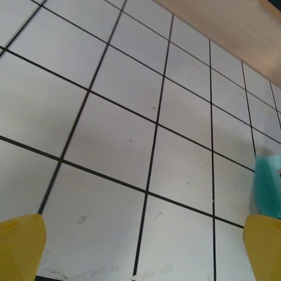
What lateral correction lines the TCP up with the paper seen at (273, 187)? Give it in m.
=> For the paper seen at (273, 187): 0.206m right.
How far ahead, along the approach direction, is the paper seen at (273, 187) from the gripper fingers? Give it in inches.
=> Roughly 8.9in ahead of the tips.
